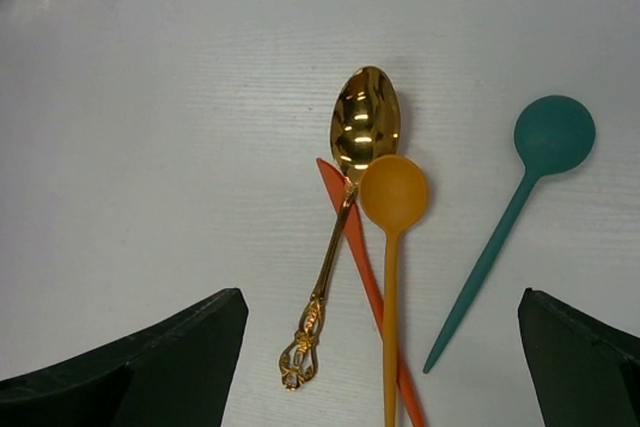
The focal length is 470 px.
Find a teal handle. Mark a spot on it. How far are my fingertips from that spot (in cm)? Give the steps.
Where the fingertips would meet: at (378, 299), depth ≈ 14.9 cm
Teal handle: at (485, 262), depth ≈ 26.5 cm
Ahead = object depth − fingertip depth = 26.5 − 14.9 = 11.6 cm
Right of the fingertips ≈ 6.0 cm
Down from the fingertips ≈ -0.5 cm
Straight-line distance = √(ahead² + right² + down²) = √(11.6² + 6.0² + (-0.5)²) = 13.1 cm
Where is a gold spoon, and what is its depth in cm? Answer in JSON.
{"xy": [365, 124], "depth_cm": 25.9}
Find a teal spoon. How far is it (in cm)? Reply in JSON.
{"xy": [554, 134], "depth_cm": 24.9}
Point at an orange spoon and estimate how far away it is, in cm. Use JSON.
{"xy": [391, 187], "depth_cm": 27.0}
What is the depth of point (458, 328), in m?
0.28
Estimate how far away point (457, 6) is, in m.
0.27
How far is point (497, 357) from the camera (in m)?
0.27
